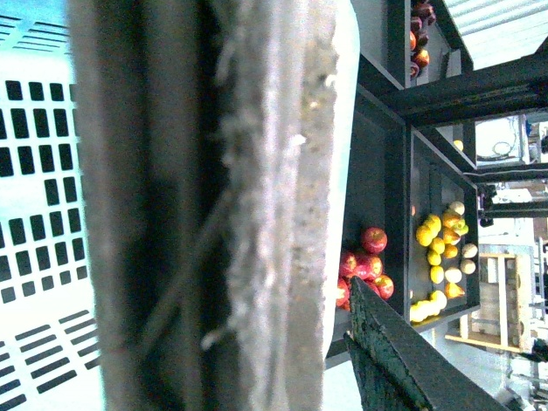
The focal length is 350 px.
What's the depth to point (28, 297)? Answer in mm.
=> 266 millimeters.
Find the distance between point (17, 361) and the camera. Answer in mm.
=> 246 millimeters.
Checking: how far is point (361, 304) from my camera right now? Answer in mm.
=> 87 millimeters.
What's the depth to point (24, 149)? Answer in mm.
=> 257 millimeters.
Judging from the image, how far is point (17, 361) from point (28, 297)? Answer in mm.
=> 45 millimeters.
Let me know the depth of point (38, 140). Answer in mm.
=> 262 millimeters.
Point (70, 376) is how far from the camera? Answer in mm.
=> 265 millimeters.
How far does the camera sit from point (53, 162)? Answer in mm.
=> 272 millimeters.
